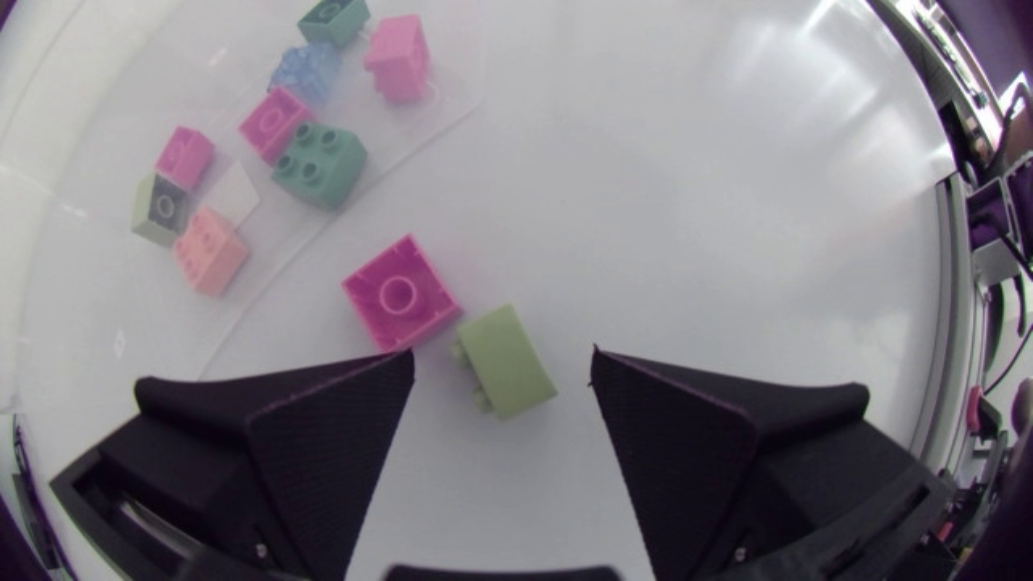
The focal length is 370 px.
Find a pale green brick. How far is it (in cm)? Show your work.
Pixel: (509, 363)
Opposite edges: (478, 319), (523, 410)
Size in pixels = √((523 − 478)² + (410 − 319)²) = 102 px
True size ≈ 3.0 cm
Depth = focal length × true size ÷ size in pixels = 370 × 3.0 ÷ 102 = 10.9 cm
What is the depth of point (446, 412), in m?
0.130
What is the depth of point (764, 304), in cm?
13.5
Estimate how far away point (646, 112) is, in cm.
16.1
